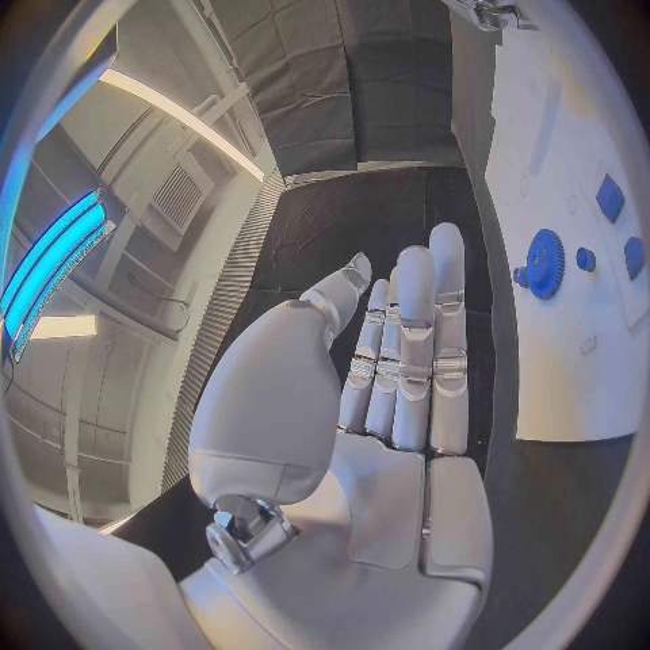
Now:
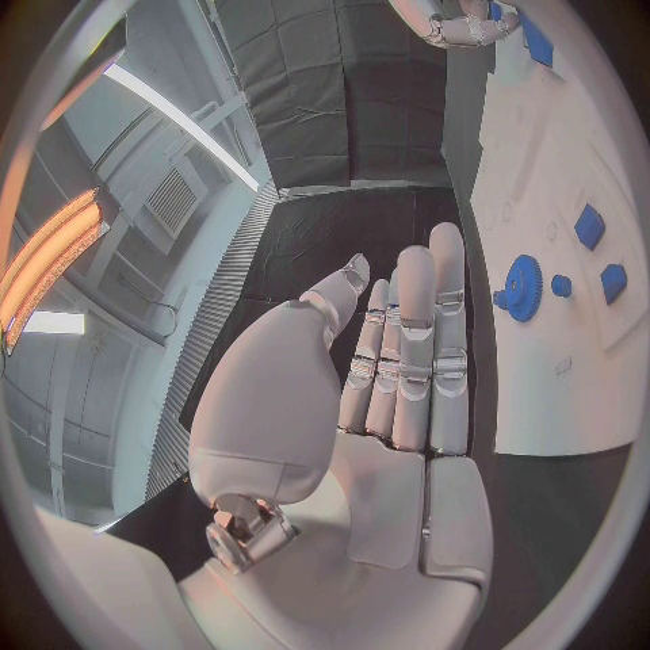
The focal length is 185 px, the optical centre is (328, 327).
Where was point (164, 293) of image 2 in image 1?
[175, 288]
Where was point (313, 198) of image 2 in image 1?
[320, 183]
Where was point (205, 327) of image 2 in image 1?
[216, 319]
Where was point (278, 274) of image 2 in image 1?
[287, 262]
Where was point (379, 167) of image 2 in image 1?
[387, 148]
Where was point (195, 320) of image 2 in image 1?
[206, 313]
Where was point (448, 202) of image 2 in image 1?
[461, 180]
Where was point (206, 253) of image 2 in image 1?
[214, 247]
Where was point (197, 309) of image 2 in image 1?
[207, 302]
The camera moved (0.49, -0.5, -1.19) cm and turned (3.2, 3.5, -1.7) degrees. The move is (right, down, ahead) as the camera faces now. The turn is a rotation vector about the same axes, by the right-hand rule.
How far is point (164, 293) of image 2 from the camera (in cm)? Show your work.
Match in image 1: (175, 288)
Lens distortion: too large to triangulate
Estimated depth: about 153.3 cm
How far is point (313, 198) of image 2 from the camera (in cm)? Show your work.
Match in image 1: (320, 183)
Lens distortion: too large to triangulate
Estimated depth: about 128.3 cm
